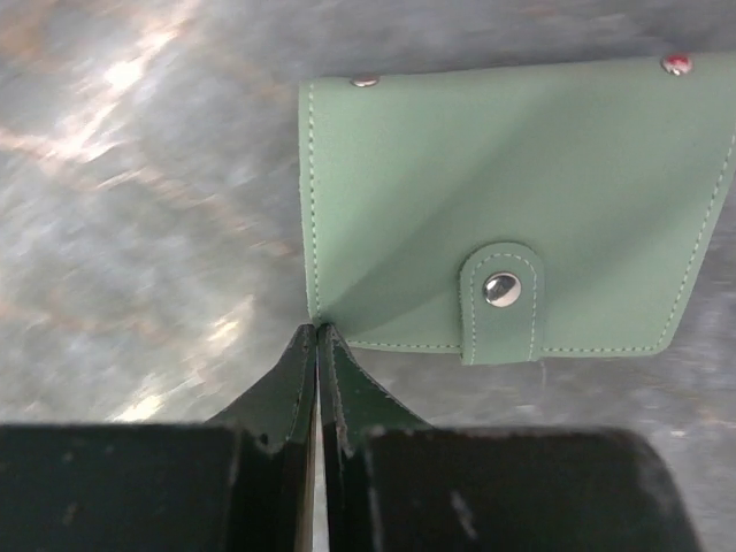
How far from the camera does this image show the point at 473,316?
0.136 m

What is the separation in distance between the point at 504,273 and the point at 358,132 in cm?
5.1

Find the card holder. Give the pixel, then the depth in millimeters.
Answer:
(518, 196), 125 millimeters

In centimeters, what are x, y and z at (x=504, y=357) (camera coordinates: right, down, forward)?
(3.8, 2.3, 14.2)

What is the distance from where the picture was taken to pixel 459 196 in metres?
0.124

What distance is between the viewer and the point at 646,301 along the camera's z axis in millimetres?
139

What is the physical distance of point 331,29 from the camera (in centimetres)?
12.6

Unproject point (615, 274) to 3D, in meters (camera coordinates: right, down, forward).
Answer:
(0.064, 0.000, 0.135)

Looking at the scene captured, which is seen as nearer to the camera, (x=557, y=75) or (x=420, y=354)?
(x=557, y=75)

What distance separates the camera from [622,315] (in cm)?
14.1

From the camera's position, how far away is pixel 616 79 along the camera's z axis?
11.6 cm

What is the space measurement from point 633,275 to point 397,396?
0.079 meters

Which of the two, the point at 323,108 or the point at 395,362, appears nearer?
the point at 323,108

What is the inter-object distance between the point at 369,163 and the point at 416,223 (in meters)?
0.019

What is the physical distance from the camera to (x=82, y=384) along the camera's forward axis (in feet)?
0.520

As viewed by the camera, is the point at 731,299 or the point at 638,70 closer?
the point at 638,70

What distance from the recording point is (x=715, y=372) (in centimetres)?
17.4

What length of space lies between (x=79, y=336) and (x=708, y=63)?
18.5 cm
